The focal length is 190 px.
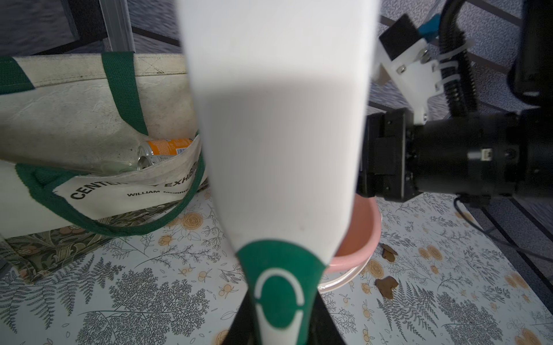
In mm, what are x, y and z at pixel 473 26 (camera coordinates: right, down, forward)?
(463, -326, 462)

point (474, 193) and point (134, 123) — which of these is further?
point (134, 123)

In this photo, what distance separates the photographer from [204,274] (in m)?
0.33

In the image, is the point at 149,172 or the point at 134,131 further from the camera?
the point at 134,131

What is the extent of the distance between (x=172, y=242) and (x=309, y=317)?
1.209 feet

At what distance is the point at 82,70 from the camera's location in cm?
27.0

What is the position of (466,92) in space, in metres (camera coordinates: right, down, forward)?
(0.139, -0.055, 0.144)

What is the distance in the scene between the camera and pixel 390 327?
0.36 metres

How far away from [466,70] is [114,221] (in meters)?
0.44

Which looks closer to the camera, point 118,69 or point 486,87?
point 118,69

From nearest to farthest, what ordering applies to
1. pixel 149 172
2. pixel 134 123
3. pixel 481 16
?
pixel 149 172 → pixel 134 123 → pixel 481 16

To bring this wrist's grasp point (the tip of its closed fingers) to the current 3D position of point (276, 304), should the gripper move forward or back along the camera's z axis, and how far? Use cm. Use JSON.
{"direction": "back", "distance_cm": 4.1}

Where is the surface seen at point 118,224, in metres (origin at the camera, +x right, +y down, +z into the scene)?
(-0.251, 0.077, 0.302)

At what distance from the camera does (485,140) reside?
120 millimetres

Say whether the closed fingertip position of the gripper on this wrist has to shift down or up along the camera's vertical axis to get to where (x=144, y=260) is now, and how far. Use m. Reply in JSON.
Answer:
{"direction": "down", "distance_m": 0.088}

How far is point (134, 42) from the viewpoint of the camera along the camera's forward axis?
1.504 feet

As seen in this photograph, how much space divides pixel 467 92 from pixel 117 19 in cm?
61.1

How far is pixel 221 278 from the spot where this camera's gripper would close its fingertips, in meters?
0.29

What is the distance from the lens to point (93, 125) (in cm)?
30.4

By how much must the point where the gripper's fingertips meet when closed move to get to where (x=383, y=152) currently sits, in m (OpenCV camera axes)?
(0.077, -0.064, 0.050)

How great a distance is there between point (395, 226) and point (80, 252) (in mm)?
680

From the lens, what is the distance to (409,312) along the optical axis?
1.274ft

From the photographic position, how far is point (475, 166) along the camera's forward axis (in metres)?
0.12

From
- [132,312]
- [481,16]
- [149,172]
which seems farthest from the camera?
[481,16]

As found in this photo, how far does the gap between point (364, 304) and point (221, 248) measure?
292 millimetres

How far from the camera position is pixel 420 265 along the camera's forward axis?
474mm

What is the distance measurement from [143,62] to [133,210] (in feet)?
0.72
